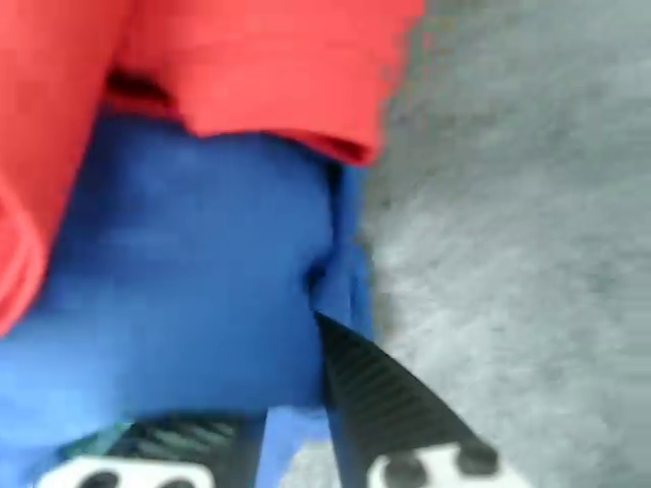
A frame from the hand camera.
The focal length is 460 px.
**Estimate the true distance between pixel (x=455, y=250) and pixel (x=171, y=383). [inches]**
4.3 inches

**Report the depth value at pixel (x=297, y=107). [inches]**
3.6 inches

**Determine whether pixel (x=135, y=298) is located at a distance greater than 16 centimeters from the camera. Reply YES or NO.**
NO

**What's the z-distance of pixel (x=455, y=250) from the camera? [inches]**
6.4 inches

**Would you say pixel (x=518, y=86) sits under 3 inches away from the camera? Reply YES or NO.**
NO

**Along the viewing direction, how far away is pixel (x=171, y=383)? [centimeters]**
8.5 centimeters

